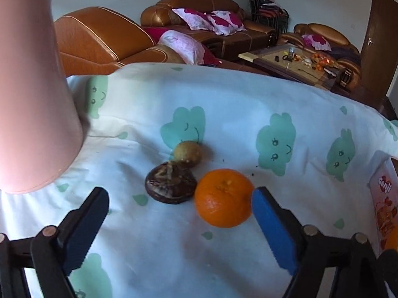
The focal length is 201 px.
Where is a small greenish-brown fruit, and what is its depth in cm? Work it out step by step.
Position in the image: (188, 153)
Edge pixels: (175, 147), (202, 158)
Size in pixels = √((202 − 175)² + (158 − 147)²) = 29 px
Actual size ≈ 2.7 cm
Depth = focal length × actual size ÷ size in pixels = 201 × 2.7 ÷ 29 = 18.7 cm
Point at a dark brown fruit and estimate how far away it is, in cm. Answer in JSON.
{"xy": [171, 182], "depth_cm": 15.3}
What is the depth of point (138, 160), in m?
0.19
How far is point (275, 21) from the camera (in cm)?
297.6
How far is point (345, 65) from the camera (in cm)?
215.3
